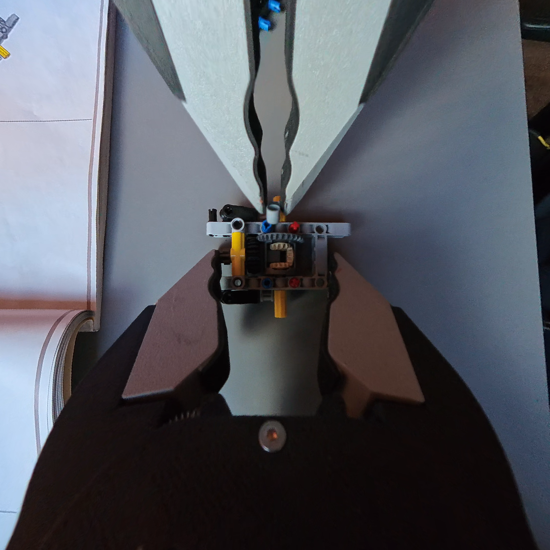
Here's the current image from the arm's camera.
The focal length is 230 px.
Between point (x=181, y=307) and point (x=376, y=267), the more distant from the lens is point (x=376, y=267).
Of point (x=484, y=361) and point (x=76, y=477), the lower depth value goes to point (x=76, y=477).
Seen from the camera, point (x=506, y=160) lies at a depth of 6 inches.
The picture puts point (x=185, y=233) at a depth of 6 inches.
